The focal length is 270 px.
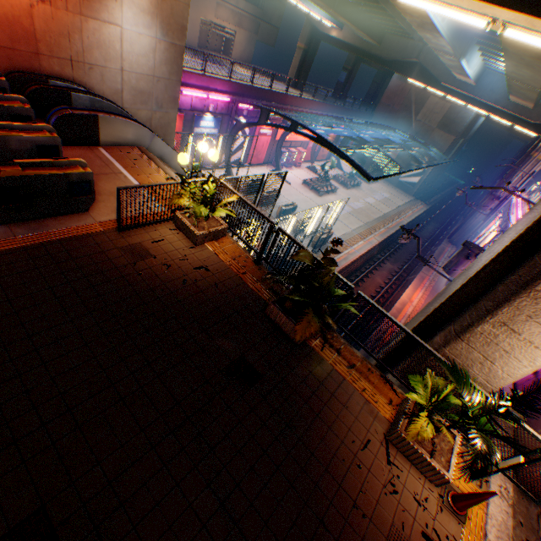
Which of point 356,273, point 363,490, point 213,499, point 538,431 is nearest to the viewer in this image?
point 213,499

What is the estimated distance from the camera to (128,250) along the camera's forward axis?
6.27 m

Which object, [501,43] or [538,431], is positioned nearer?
[538,431]

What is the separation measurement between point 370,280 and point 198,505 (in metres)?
21.9

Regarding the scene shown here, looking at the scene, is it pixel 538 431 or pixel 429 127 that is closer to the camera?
pixel 538 431

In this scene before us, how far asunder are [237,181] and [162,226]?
2909 millimetres

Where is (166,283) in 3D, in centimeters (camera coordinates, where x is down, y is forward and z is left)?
(29, 596, 228)

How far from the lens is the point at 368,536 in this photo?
3.89 meters

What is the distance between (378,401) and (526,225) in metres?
4.47

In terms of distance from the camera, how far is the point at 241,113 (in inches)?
928

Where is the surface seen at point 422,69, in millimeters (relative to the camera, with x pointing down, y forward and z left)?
(-22231, 29953, -16802)

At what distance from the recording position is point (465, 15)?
5230 mm

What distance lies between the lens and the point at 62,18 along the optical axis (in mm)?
9734

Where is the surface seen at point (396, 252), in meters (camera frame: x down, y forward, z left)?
(-1.94, 28.81, -13.37)

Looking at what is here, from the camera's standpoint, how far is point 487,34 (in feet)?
53.8

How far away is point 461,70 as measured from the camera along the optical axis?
2211 centimetres

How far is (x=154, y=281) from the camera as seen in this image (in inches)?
232

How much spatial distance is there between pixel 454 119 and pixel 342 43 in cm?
1779

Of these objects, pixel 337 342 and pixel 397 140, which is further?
pixel 397 140

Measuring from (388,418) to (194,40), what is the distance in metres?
47.8

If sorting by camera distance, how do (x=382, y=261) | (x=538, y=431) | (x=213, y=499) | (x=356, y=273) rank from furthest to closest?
(x=382, y=261) > (x=356, y=273) > (x=538, y=431) > (x=213, y=499)

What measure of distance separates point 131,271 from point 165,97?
1237 cm

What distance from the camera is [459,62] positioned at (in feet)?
64.0
